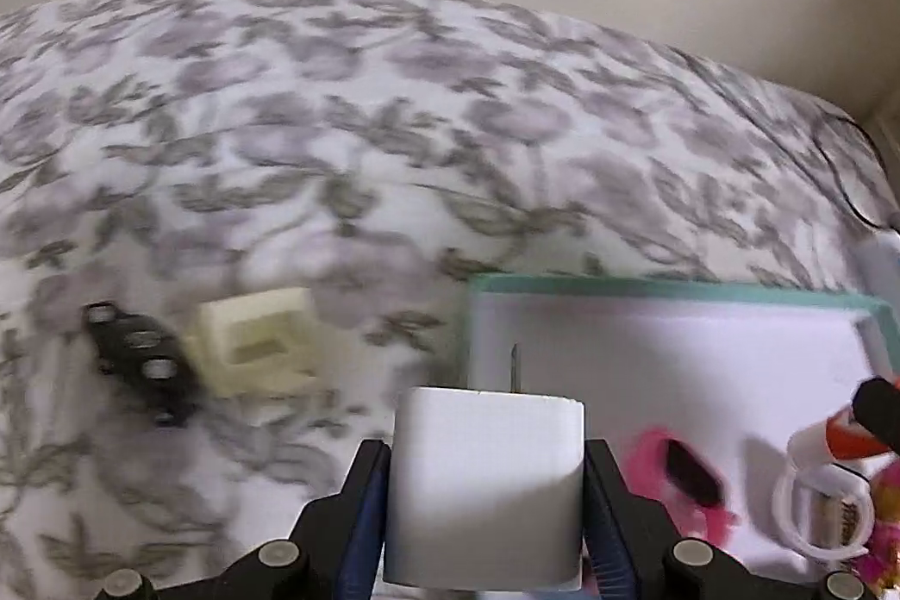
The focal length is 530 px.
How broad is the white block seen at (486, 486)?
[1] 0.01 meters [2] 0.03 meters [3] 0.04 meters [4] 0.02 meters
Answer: [3] 0.04 meters
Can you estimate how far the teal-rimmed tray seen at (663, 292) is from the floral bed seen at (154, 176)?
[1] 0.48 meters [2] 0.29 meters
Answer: [2] 0.29 meters
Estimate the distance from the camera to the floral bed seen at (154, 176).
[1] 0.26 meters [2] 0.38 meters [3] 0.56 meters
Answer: [1] 0.26 meters
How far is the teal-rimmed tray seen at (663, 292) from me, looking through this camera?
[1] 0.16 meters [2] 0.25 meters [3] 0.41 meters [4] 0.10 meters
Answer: [2] 0.25 meters
